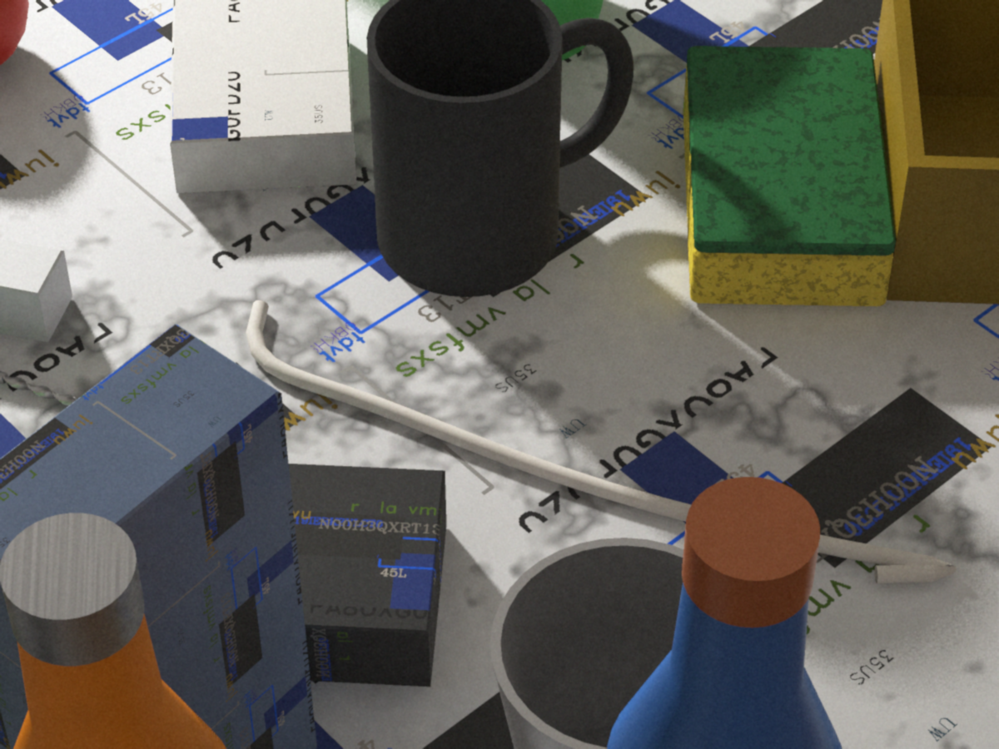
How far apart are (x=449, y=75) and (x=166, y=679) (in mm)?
321

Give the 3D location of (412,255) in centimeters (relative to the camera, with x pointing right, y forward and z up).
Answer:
(-3.2, 91.4, 4.4)

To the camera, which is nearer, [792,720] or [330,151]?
[792,720]

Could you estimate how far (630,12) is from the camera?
3.398ft

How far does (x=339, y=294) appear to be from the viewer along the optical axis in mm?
922

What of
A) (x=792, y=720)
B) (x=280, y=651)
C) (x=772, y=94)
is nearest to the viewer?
(x=792, y=720)

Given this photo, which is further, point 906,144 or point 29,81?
point 29,81

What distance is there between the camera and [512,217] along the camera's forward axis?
0.90 metres

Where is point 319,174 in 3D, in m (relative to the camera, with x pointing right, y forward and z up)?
(-0.070, 0.957, 0.078)

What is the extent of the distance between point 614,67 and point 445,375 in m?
0.13

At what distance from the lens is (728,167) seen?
920 mm

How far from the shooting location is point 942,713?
0.79m

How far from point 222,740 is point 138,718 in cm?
16.6

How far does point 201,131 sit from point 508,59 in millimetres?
123

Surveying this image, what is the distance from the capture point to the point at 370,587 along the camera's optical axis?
2.588 ft

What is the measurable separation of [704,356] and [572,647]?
0.583ft

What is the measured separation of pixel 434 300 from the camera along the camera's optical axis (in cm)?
91.9

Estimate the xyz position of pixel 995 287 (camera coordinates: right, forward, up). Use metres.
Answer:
(0.184, 0.911, 0.032)

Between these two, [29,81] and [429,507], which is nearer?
[429,507]

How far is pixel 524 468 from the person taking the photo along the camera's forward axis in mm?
858

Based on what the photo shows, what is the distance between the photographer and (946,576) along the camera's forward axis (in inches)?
32.67

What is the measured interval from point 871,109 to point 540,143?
14.3cm

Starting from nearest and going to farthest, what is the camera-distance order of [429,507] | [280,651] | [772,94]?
[280,651] → [429,507] → [772,94]
